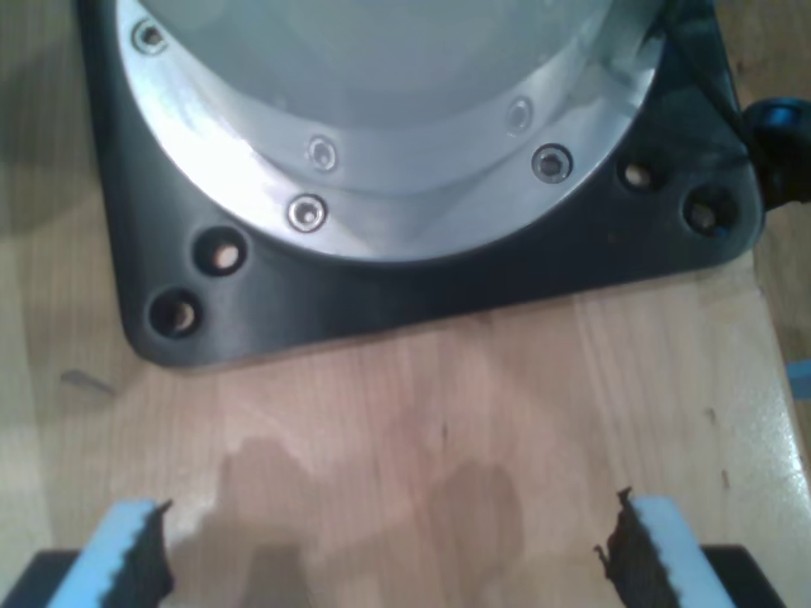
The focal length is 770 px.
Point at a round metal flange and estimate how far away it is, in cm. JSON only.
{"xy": [403, 205], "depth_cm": 14.7}
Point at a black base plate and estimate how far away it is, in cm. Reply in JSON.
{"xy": [615, 233], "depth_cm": 17.4}
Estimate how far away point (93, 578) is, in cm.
10.5
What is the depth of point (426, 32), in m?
0.080
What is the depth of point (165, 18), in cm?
9.4
